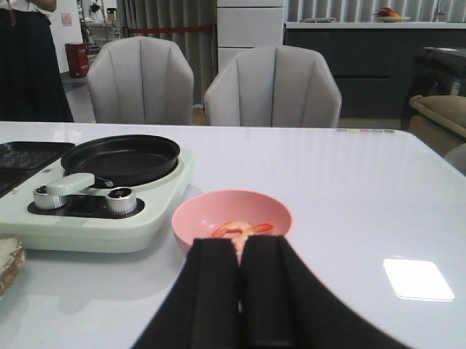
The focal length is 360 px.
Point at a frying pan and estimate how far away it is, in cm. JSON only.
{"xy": [120, 155], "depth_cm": 57.2}
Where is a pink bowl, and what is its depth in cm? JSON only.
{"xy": [211, 206], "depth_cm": 44.3}
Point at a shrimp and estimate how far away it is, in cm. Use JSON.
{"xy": [242, 227], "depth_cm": 44.0}
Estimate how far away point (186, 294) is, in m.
0.083
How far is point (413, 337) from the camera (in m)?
0.320
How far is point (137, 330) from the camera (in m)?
0.328
